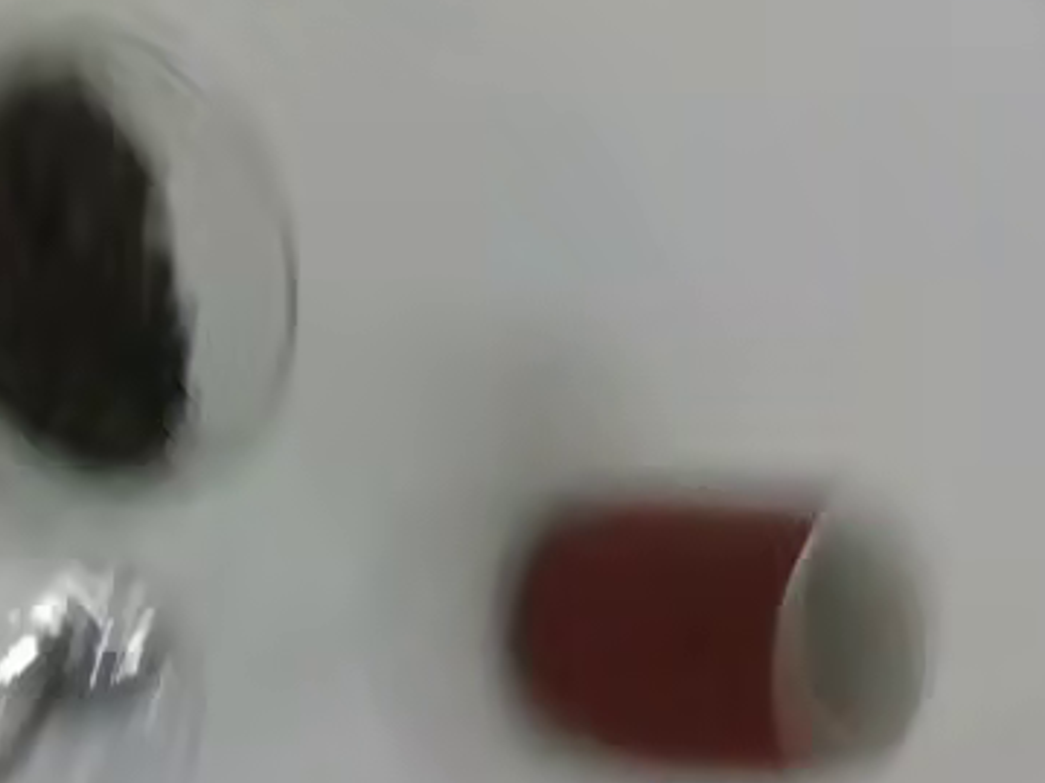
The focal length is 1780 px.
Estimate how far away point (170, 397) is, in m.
0.330
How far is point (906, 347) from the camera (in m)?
0.683
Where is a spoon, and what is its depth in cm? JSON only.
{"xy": [77, 662], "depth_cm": 39.3}
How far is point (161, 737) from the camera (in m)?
0.412
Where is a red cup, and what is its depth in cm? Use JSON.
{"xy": [737, 636], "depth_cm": 44.8}
